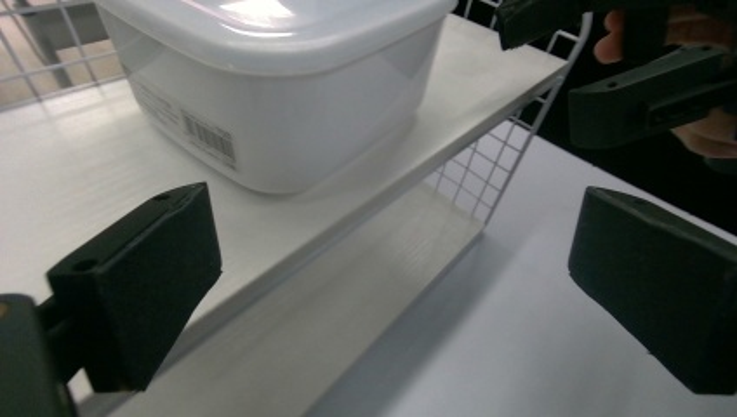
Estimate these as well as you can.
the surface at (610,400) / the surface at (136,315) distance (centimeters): 37.4
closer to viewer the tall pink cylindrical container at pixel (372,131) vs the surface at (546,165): Not found
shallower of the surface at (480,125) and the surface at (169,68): surface at (169,68)
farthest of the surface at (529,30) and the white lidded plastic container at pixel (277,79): surface at (529,30)
